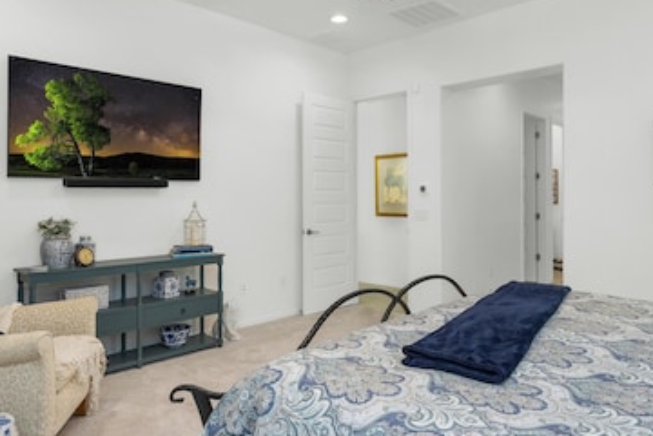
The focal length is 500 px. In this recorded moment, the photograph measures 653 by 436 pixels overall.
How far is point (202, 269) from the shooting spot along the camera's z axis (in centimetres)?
425

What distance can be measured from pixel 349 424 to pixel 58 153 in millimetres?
3316

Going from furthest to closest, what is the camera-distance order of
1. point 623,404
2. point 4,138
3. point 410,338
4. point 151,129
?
point 151,129, point 4,138, point 410,338, point 623,404

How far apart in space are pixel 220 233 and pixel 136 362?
1.36 m

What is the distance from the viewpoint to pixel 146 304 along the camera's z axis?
3.84m

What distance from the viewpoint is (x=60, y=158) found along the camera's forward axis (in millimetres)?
3680

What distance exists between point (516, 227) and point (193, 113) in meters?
4.17

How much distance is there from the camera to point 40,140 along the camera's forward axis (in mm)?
3599

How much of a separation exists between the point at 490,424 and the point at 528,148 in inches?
241

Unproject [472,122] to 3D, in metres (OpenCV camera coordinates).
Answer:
(1.63, -1.07, 5.43)

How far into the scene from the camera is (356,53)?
18.6 ft

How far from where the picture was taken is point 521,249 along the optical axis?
6320mm

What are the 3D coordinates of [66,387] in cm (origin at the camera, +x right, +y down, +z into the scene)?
(-128, 83, 253)

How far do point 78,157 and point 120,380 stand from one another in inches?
65.1

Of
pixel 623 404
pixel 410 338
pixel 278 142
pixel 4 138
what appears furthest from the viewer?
pixel 278 142

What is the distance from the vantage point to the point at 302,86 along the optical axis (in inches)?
208

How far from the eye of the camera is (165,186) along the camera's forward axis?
423 cm

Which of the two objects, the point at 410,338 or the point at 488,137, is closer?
the point at 410,338

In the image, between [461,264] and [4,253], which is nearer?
[4,253]

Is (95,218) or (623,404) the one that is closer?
(623,404)

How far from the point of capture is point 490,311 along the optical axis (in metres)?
2.07

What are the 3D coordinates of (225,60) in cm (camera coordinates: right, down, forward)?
(-94, -148, 465)

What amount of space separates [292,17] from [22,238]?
115 inches
